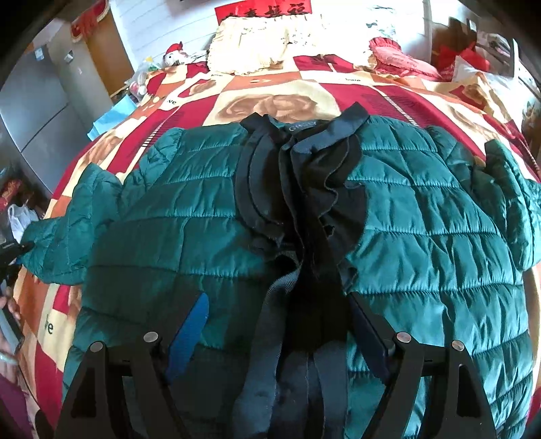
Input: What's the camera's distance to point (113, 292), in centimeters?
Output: 14.0 centimeters
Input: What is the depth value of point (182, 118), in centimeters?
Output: 39.4 centimeters
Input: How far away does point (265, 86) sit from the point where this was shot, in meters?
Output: 0.435 meters
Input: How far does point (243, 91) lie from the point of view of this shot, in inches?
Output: 17.1 inches
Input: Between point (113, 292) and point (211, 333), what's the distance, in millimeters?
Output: 107 millimeters
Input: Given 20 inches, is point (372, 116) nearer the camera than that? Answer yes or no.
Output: Yes
